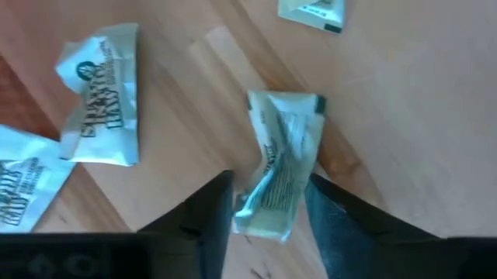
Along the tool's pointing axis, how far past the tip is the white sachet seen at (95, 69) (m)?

0.010 m in the pointing direction.

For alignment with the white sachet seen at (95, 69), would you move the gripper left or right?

The answer is left.

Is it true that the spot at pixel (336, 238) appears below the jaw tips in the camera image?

Yes.

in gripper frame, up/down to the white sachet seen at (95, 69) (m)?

Nudge it 0.048 m up.

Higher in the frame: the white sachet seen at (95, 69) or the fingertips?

The white sachet seen at (95, 69) is higher in the frame.

